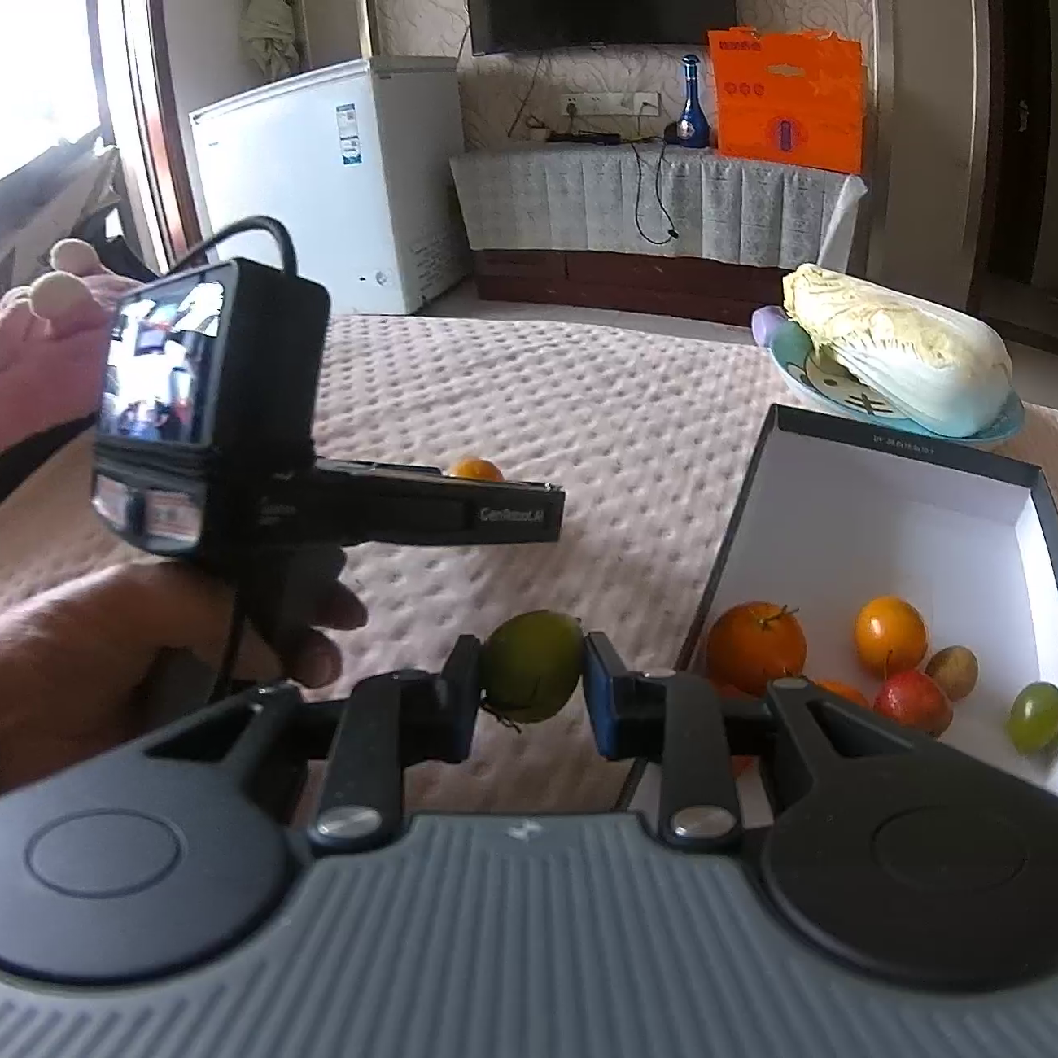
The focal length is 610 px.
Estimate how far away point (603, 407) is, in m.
0.412
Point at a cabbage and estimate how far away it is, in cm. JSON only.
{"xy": [936, 361], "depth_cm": 31.4}
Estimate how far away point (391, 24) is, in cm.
177.9
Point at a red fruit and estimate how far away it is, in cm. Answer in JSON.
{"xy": [909, 696], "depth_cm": 17.6}
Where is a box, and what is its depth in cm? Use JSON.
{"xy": [845, 516], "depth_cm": 29.3}
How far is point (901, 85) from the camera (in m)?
1.280
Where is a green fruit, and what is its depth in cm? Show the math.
Location: (534, 652)
Endpoints: (531, 612), (531, 722)
Span in pixels = 722 − 612 = 110 px
Actual span ≈ 2.4 cm
Distance = focal length × actual span / span in pixels = 610 × 2.4 / 110 = 13.3 cm
